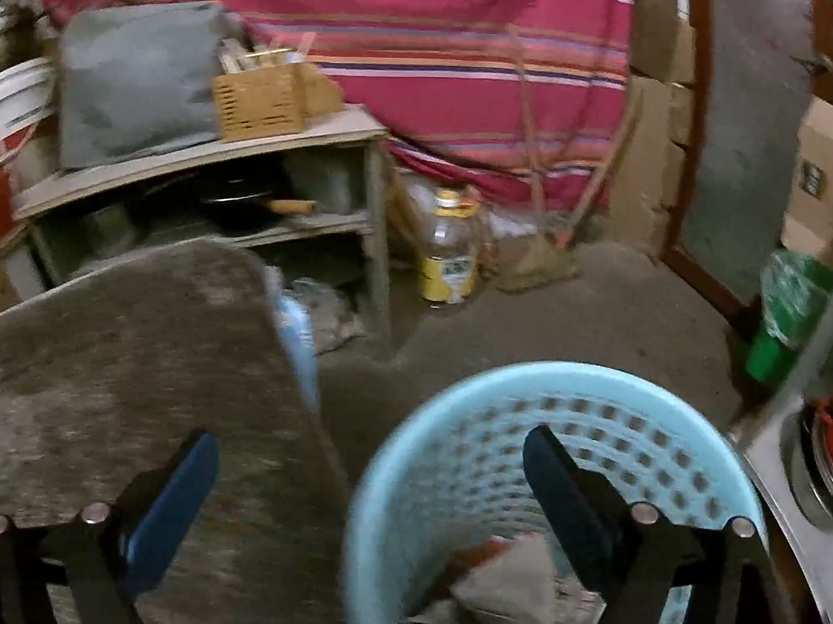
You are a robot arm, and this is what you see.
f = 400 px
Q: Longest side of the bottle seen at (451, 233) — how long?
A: 12.5in.
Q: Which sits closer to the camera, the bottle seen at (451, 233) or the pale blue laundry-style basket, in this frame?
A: The pale blue laundry-style basket.
